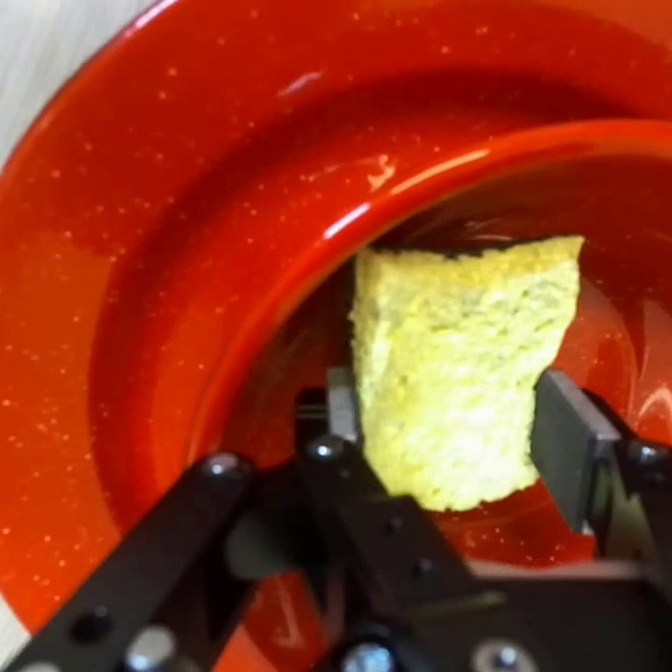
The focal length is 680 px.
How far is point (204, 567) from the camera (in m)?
0.100
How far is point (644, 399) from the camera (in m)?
0.202
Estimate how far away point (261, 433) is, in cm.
18.5
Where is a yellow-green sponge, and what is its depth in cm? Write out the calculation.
Location: (463, 364)
Opposite edges: (464, 253), (480, 504)
Apparent size = √((480 − 464)² + (504 − 253)²) = 252 px
Physical size ≈ 6.3 cm
Distance = focal length × physical size ÷ apparent size = 680 × 6.3 ÷ 252 = 17.0 cm
